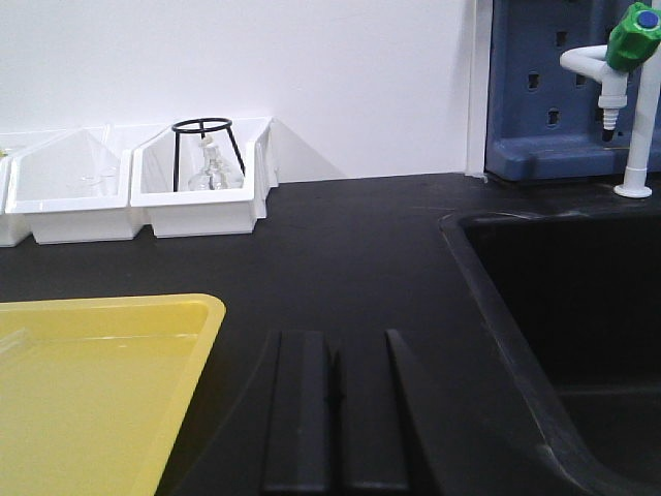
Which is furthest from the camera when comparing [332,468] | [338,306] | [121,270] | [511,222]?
[511,222]

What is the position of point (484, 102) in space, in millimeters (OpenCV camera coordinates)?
(236, -198, 781)

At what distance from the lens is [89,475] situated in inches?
12.52

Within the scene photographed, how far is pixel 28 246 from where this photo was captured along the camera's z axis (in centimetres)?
67.1

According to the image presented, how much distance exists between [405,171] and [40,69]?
1.926 feet

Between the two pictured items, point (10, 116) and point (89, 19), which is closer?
point (89, 19)

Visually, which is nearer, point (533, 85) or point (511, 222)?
point (511, 222)

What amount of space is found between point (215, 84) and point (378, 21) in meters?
0.26

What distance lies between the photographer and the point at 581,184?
0.72 meters

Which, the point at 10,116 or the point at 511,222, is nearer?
the point at 511,222

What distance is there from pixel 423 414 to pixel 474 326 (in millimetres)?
374

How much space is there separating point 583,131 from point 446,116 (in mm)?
203

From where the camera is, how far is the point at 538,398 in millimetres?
354

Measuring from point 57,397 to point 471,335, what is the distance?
12.89 inches

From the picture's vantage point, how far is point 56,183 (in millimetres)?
723

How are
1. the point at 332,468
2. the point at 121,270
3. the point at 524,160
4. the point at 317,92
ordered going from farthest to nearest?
1. the point at 317,92
2. the point at 524,160
3. the point at 121,270
4. the point at 332,468

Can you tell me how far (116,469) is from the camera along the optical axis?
0.32 meters

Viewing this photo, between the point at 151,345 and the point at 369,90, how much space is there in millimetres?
520

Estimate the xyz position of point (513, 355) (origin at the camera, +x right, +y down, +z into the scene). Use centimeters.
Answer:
(14.2, 9.5, 39.6)

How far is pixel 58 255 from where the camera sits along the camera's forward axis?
0.64m

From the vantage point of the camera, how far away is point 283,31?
0.76 m

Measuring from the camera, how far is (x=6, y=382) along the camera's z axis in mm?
410

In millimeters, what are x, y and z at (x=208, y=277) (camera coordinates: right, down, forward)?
(-132, 49, 553)
